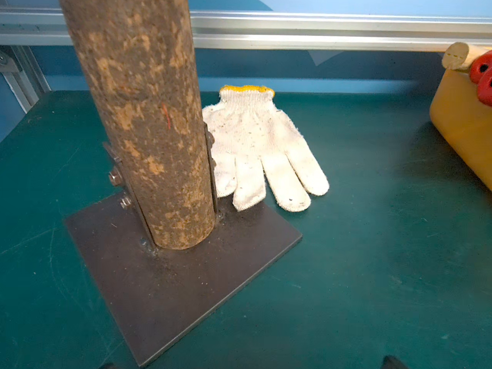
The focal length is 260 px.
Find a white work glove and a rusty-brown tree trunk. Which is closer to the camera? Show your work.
White work glove: pixel (258, 140), depth ~ 27.8 cm
Rusty-brown tree trunk: pixel (125, 5), depth ~ 9.2 cm
Compare the depths: 9.2 < 27.8
Closer to the camera: rusty-brown tree trunk
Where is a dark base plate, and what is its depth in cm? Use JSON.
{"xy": [163, 288], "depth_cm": 17.4}
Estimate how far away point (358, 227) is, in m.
0.217
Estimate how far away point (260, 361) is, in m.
0.150
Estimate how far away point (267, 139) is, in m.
0.280
